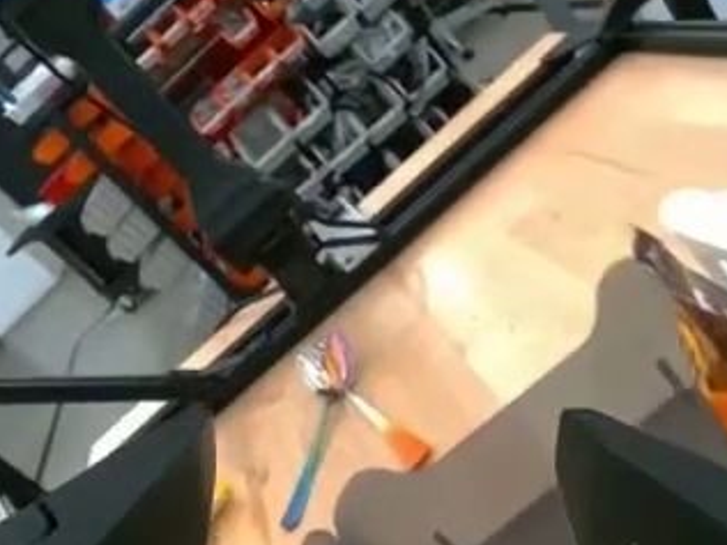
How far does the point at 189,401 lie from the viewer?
730 millimetres

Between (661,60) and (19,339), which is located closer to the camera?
(661,60)

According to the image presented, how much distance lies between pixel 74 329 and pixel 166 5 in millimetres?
3205

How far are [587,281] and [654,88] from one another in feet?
0.729

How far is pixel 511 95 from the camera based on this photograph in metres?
0.775

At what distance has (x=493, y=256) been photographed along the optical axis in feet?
2.001

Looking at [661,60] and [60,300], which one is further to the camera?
[60,300]

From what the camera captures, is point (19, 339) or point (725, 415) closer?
point (725, 415)

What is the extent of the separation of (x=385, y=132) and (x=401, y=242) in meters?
1.690

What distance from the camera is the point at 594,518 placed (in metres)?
0.095

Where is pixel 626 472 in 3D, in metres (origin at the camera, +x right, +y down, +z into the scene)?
(0.031, 0.023, 0.088)

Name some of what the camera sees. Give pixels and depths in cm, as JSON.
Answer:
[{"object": "orange strip", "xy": [716, 380], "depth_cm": 25.9}]

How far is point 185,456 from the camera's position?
0.087 meters

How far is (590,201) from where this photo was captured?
0.575m

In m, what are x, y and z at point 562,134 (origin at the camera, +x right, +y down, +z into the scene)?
(0.175, -0.122, 0.682)

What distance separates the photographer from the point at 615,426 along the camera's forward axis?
0.098m

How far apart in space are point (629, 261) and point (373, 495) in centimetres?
16.5

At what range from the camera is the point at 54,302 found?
4.956 m
